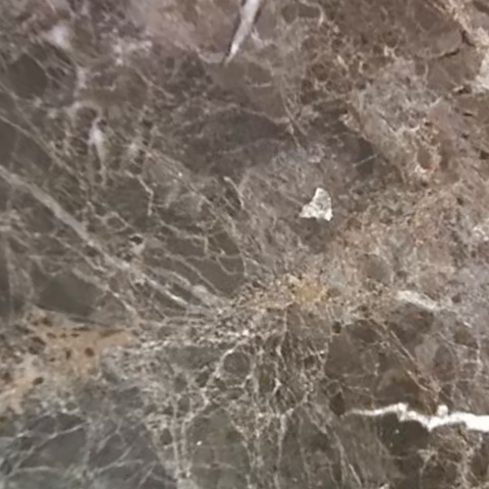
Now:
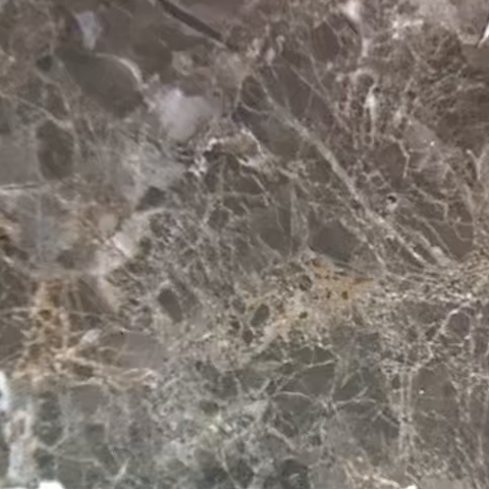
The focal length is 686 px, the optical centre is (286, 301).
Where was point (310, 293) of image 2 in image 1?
[44, 356]
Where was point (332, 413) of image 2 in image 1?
[89, 482]
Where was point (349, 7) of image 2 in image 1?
[56, 35]
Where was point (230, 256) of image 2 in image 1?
out of view
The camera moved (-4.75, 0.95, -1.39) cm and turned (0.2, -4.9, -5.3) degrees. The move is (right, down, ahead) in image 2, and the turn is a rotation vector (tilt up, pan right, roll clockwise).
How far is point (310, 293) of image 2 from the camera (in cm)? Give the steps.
In image 1: (44, 356)
Lens distortion: small
With the camera's turn undone = (44, 356) rotated by (-0.2, 4.9, 5.3) degrees = (104, 338)
Shift in x = 104 - 310 = -206 px
Pixels from centre = 104 - 286 = -182 px
Depth = (focal length · move right - pixels from centre · move ahead) / shift = (686 · (-4.75) - (-182) · (-1.39)) / (-206) = (-3258.5 - 252.98) / (-206) = -3511.48 / (-206) = 17.0 cm
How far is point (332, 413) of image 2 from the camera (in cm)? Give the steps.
In image 1: (89, 482)
Lens distortion: small, but non-square pixels can throw off triangulation
Depth by eye ≈ 17.7 cm
